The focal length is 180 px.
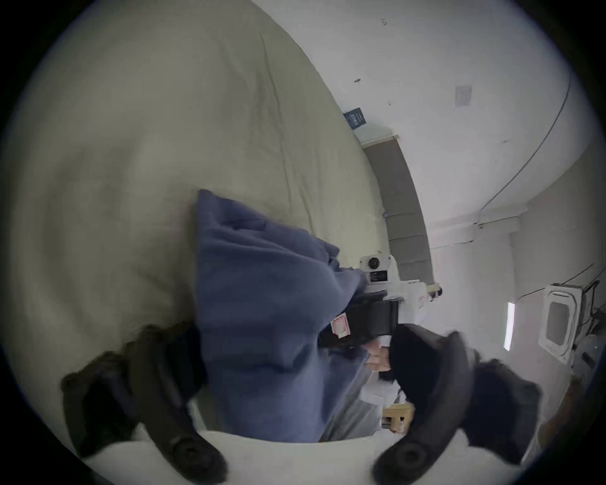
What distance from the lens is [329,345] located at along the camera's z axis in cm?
13.3

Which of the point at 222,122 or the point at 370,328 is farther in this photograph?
the point at 370,328

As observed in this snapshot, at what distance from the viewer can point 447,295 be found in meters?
3.44

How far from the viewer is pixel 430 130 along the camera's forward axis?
1083 millimetres

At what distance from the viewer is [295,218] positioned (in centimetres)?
19.0

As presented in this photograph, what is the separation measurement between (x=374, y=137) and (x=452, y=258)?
427.2 cm

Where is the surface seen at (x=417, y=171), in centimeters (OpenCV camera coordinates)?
(133.6, -83.8, 171.4)

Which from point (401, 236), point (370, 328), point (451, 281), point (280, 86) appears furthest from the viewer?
point (451, 281)

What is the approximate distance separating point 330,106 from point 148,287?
2.506 feet

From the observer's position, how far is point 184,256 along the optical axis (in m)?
0.08

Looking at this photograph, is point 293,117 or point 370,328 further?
point 293,117

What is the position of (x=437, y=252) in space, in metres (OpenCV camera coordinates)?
(3.517, 0.233, 3.864)

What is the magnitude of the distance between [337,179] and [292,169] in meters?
0.20

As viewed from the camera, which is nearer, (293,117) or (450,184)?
(293,117)

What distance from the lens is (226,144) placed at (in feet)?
0.38

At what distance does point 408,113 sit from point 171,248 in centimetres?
155.4

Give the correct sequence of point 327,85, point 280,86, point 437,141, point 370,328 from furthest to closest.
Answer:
point 437,141
point 327,85
point 280,86
point 370,328

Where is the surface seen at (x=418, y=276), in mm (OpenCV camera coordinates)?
(736, 215, 989)

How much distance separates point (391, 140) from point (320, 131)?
1220 millimetres

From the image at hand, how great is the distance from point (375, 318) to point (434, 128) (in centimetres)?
172.8

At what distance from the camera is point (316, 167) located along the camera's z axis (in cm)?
27.0

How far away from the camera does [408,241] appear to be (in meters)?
1.04

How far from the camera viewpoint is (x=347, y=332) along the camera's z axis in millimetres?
138
